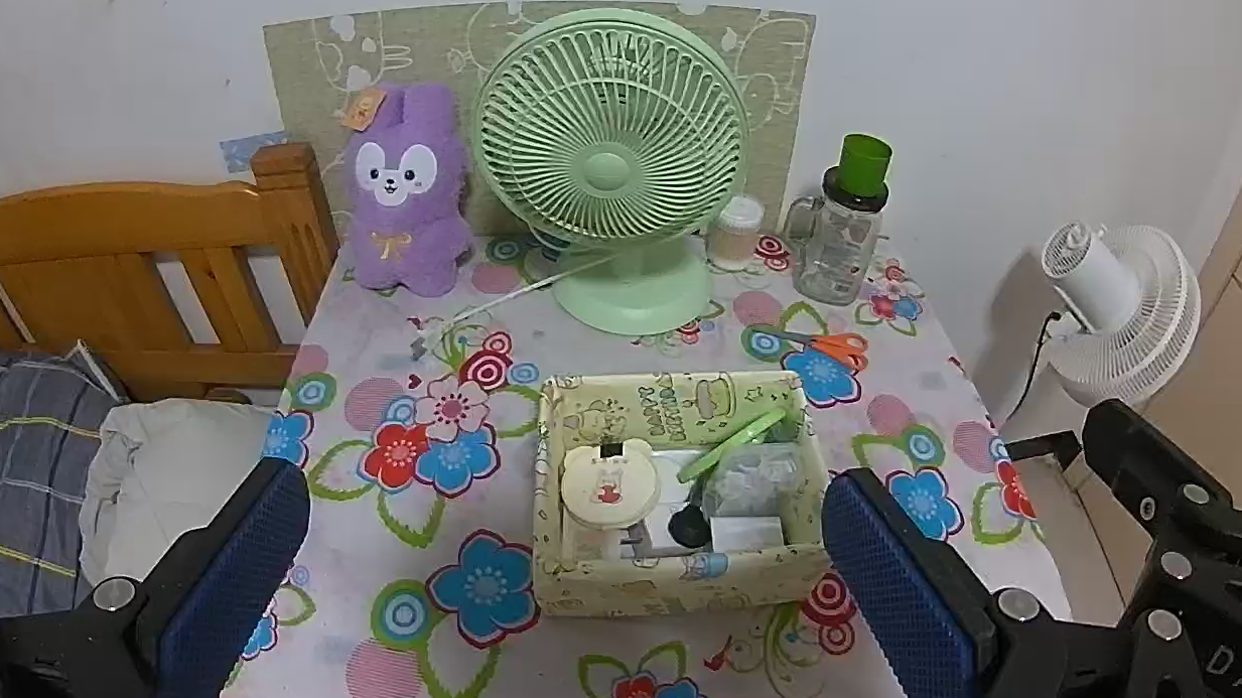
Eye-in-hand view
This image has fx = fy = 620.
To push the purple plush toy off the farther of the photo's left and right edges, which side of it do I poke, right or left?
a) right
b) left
b
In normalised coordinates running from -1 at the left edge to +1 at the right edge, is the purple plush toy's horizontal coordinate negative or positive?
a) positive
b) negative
b
